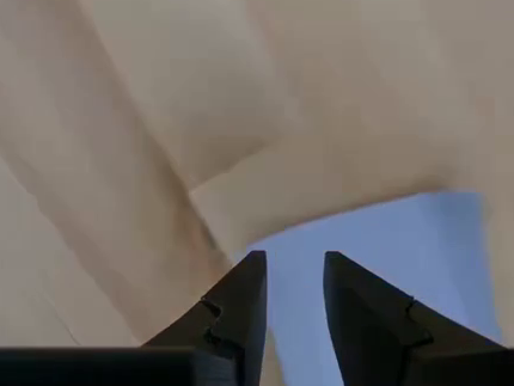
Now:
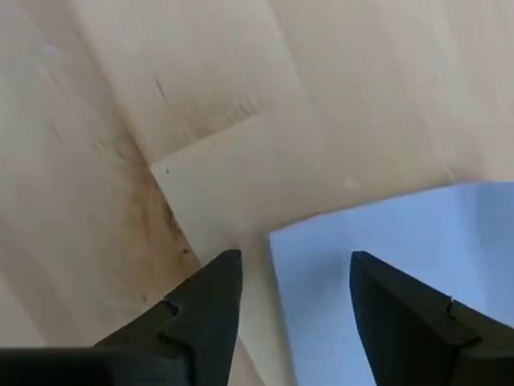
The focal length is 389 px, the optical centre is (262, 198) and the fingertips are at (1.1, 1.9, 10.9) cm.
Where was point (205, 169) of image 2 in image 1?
[228, 191]
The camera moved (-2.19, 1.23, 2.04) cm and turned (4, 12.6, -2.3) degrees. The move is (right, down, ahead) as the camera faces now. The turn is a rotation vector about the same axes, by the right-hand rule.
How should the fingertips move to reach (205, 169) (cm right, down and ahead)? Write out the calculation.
Same point in image 1: (228, 191)
Lens distortion: small
Corrected for the turn = (228, 191) rotated by (-4, -12.6, 2.3) degrees = (138, 215)
Parallax in x = 138 - 205 = -67 px
Pixels from centre = 138 - 262 = -124 px
Depth = (focal length * move right - pixels from centre * move ahead) / parallax = (389 * (-2.19) - (-124) * 2.04) / (-67) = (-851.91 - (-252.96)) / (-67) = -598.95 / (-67) = 8.9 cm
Right of the camera = (x - centre x) * depth / focal length = (205 - 262) * 8.9 / 389 = -1.3 cm
Down from the camera = (y - centre y) * depth / focal length = (169 - 198) * 8.9 / 389 = -0.7 cm
Offset = (right, down, depth) - fingertips = (-1.3, -0.7, 8.9) - (1.1, 1.9, 10.9) = (-2.4, -2.6, -2.0) cm
Between the fingers? no
